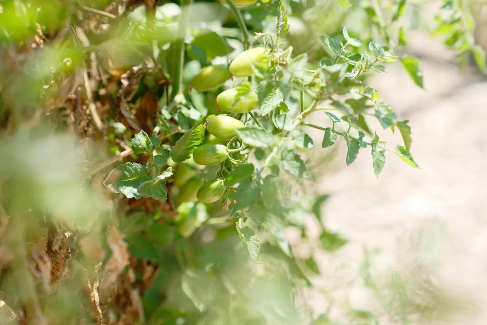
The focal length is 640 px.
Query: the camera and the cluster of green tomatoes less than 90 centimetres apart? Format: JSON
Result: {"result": true}
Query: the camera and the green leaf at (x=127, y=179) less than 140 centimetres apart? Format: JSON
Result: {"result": true}
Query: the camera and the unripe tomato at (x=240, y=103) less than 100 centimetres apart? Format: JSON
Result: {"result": true}
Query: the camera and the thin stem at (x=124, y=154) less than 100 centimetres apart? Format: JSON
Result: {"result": true}
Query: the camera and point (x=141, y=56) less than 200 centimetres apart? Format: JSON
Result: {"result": true}
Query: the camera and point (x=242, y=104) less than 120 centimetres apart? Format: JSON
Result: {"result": true}
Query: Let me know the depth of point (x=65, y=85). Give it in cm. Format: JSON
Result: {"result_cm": 67.8}
